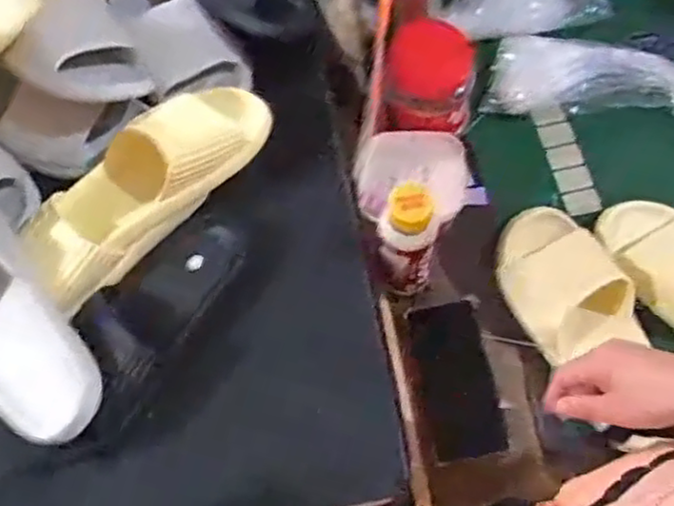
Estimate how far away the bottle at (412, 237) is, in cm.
71.5
